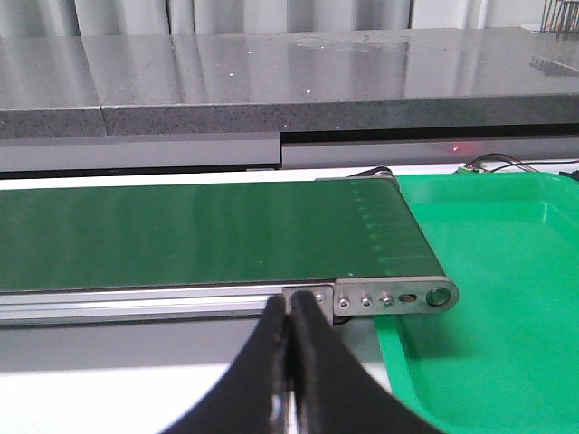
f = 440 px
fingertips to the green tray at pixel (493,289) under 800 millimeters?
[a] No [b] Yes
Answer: [b]
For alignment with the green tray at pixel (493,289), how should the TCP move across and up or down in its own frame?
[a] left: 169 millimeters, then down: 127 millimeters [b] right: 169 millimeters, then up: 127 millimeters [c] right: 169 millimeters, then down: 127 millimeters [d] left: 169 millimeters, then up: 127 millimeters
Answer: [c]
